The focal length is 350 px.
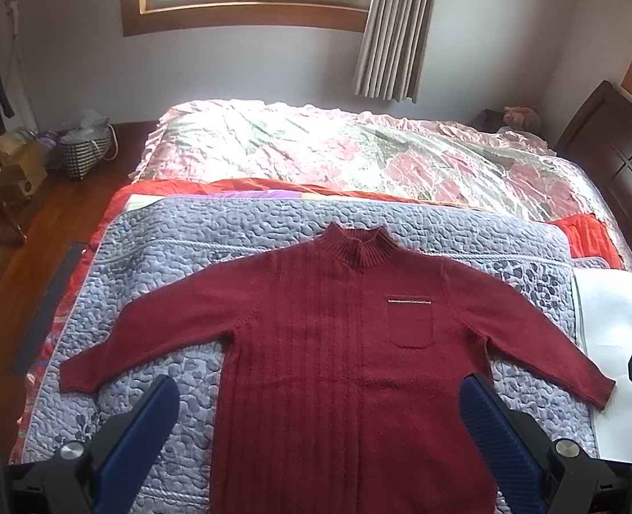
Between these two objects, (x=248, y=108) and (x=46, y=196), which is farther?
(x=46, y=196)

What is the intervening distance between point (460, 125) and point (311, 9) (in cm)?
101.6

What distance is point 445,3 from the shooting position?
1412 millimetres

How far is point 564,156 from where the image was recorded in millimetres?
1482

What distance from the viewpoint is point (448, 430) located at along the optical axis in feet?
1.627

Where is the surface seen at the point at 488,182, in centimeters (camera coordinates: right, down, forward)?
(70.0, -31.3, 128.0)

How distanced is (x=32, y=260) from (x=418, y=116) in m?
2.444

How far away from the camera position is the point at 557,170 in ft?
4.054

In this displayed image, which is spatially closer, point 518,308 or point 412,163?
point 518,308

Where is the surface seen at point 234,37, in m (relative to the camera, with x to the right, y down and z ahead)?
(-0.466, -1.259, 1.677)

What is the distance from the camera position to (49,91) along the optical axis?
5.615 feet

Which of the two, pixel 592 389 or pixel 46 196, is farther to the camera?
pixel 46 196

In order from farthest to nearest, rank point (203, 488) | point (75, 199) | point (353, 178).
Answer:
point (75, 199), point (353, 178), point (203, 488)

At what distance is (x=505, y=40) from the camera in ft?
5.098

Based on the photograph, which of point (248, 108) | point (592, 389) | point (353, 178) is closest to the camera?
point (592, 389)

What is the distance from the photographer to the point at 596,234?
943 mm

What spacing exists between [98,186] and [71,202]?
0.207 m

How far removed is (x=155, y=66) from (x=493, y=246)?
6.881ft

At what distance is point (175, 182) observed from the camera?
3.535 feet

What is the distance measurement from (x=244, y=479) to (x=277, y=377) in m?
0.175

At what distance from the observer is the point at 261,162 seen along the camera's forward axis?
1.252 metres

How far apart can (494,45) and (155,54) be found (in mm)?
2016

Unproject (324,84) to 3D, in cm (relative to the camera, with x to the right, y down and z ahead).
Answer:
(5.1, -103.4, 192.2)
